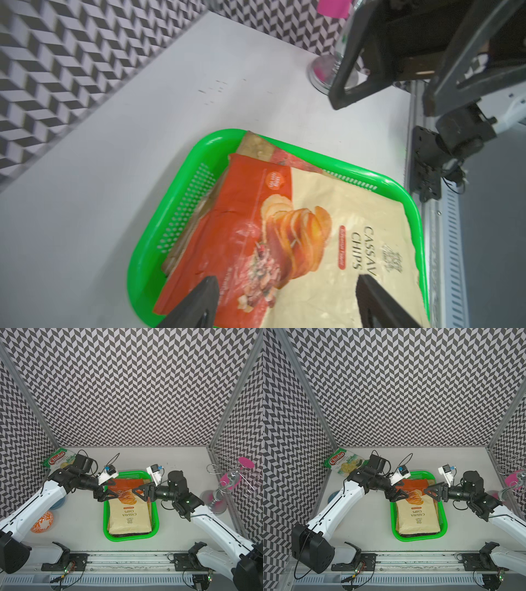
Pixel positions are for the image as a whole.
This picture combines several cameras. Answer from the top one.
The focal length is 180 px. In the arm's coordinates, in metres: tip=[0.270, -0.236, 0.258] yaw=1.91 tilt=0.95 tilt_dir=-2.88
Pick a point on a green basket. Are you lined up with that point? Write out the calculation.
Green basket: pixel (355, 167)
Where the gripper would land, going straight down: (260, 273)
Offset right in the picture ≈ 0.154 m
Offset up in the picture ≈ 0.145 m
Picture right, in the arm's axes = (cos(yaw), sin(yaw)) = (cos(1.91), sin(1.91)) = (-0.333, 0.943)
Picture up, in the arm's axes = (-sin(yaw), cos(yaw)) = (-0.943, -0.333)
Move = offset right × picture right + offset up × picture up = 0.154 × (-0.333, 0.943) + 0.145 × (-0.943, -0.333) = (-0.188, 0.097) m
Goal = tip + move = (0.270, -0.236) + (-0.188, 0.097) = (0.082, -0.139) m
Length of the move = √((-0.188)² + 0.097²) = 0.212 m
Lined up (within 0.02 m)? 0.212 ≥ 0.02, so no
